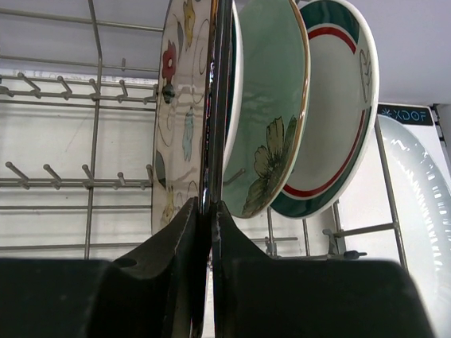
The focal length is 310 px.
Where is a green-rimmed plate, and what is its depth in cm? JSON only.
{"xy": [344, 75], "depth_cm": 25.0}
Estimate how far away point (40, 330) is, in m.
0.030
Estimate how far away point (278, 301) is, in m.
0.032
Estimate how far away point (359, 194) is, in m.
0.434
